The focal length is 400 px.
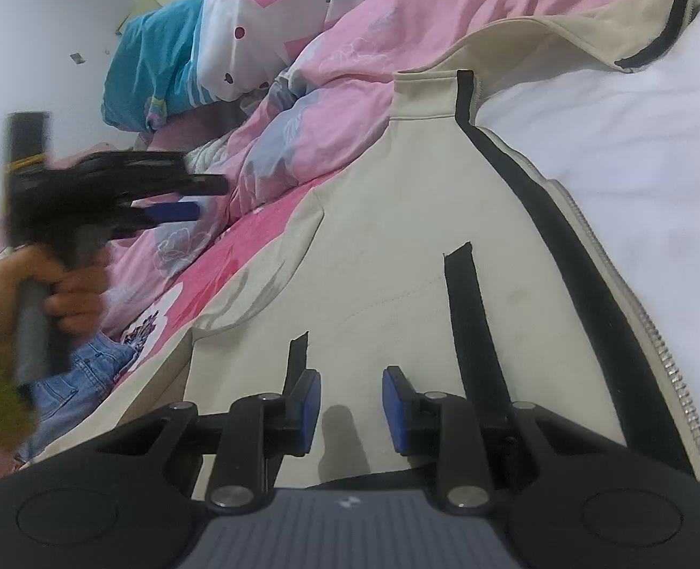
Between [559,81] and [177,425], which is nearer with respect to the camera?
[177,425]

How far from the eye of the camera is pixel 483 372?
0.411 feet

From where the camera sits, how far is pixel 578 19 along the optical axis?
9.16 inches

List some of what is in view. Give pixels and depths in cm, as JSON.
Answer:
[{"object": "jacket", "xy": [386, 256], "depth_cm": 22.2}]

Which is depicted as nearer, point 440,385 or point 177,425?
point 177,425

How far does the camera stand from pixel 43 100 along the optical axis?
1308 mm

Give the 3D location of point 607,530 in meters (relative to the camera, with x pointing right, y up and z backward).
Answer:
(0.039, -0.037, -0.043)

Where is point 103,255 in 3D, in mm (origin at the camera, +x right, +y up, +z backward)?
(-173, 21, -244)

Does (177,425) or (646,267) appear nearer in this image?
(177,425)

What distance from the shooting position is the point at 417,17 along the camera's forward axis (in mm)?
411

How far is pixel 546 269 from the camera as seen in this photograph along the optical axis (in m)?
0.140

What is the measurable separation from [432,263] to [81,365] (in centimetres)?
55.2

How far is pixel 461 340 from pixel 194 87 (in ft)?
2.582

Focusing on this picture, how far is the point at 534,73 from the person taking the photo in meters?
0.296

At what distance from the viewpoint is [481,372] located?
0.412 ft

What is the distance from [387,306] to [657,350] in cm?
12.2

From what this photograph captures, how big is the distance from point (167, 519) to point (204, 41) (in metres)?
0.807

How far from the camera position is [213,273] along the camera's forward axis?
540mm
